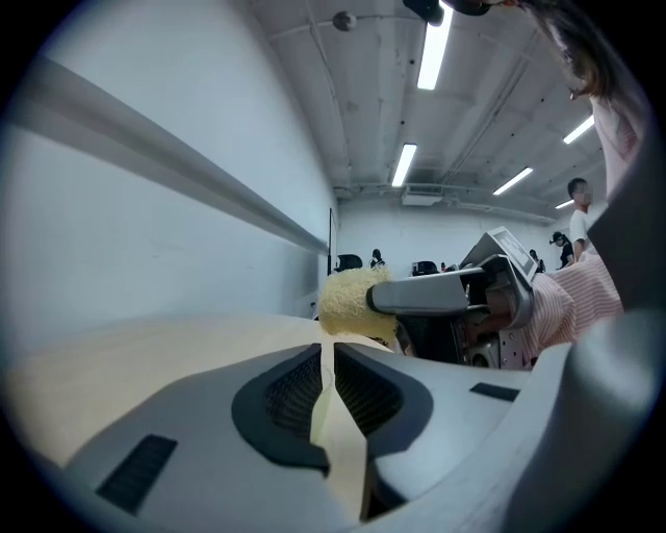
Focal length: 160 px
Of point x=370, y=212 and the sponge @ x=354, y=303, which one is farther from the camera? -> Point x=370, y=212
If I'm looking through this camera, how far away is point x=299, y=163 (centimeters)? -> 156.7 cm
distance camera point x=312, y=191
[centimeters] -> 206.3 cm
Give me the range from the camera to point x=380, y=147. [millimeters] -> 2350 mm
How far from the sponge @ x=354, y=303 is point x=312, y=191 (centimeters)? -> 222.3 cm
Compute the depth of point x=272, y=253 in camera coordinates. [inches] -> 54.8 in
